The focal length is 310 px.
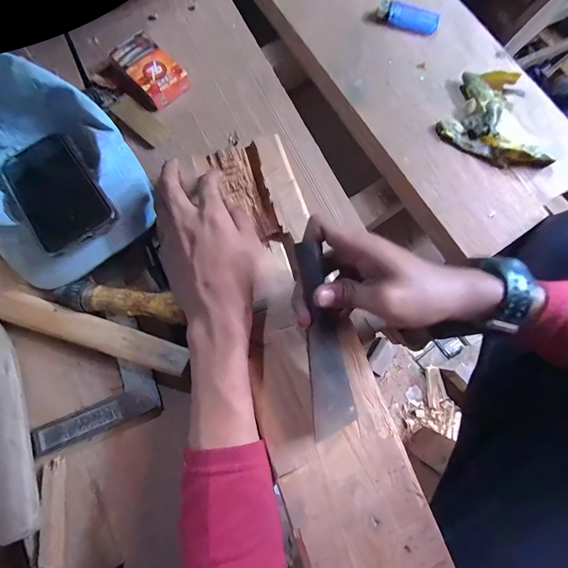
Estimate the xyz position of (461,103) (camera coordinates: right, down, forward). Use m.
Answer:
(0.221, -0.225, 0.388)

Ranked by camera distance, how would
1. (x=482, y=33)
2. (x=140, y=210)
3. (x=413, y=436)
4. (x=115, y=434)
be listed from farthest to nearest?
(x=413, y=436), (x=482, y=33), (x=140, y=210), (x=115, y=434)

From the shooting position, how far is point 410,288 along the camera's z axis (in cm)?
22.4

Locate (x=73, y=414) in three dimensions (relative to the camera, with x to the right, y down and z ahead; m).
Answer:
(-0.200, 0.124, 0.296)

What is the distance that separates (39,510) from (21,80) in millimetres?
416

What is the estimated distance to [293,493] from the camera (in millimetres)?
271

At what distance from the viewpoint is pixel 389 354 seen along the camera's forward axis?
3.320ft

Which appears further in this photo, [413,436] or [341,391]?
[413,436]

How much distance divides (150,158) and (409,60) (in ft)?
1.153

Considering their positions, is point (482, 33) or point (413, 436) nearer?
point (482, 33)

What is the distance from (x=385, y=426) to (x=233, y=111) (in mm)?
384

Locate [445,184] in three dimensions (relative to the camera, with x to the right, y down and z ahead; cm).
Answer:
(18.9, -11.6, 36.5)

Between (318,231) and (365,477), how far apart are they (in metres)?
0.218

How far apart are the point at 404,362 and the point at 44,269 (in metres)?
0.975

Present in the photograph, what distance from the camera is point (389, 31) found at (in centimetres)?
40.8

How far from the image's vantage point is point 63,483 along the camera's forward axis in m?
0.289

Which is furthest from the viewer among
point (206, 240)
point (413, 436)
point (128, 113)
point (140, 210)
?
point (413, 436)

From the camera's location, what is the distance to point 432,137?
37.9 cm

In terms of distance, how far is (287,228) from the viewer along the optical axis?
32.3 centimetres

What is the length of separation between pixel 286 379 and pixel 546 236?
0.339 metres

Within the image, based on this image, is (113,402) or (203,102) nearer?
(113,402)

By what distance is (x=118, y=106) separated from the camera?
0.363m

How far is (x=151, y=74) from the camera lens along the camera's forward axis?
0.360m
